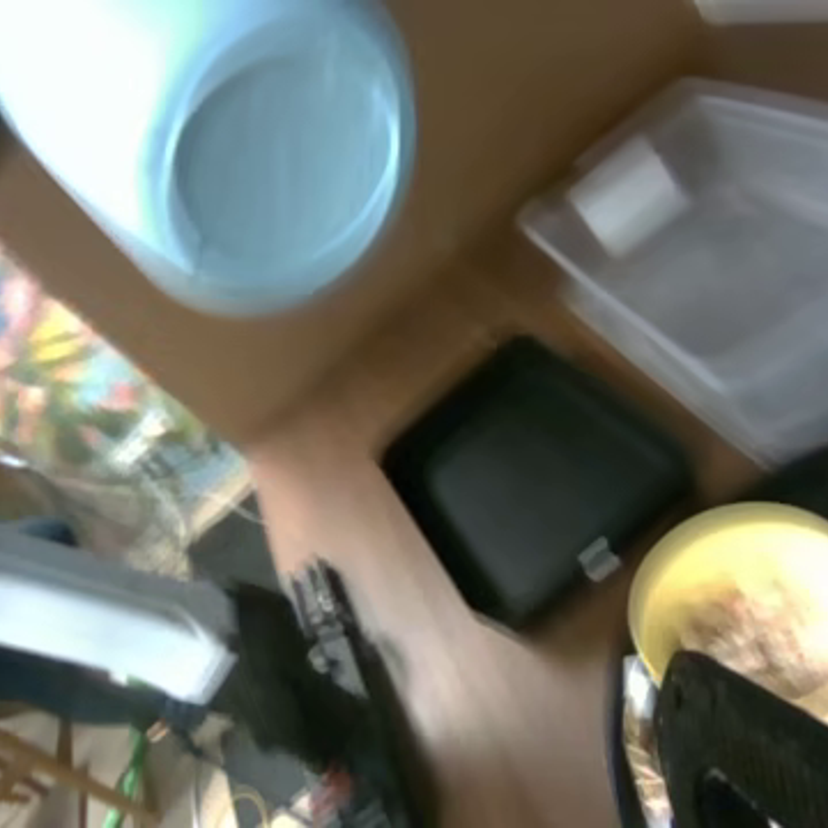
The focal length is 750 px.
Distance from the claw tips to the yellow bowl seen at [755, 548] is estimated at 16.8 inches.
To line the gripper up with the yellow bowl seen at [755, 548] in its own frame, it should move 10.2 inches to the right and 7.1 inches down.
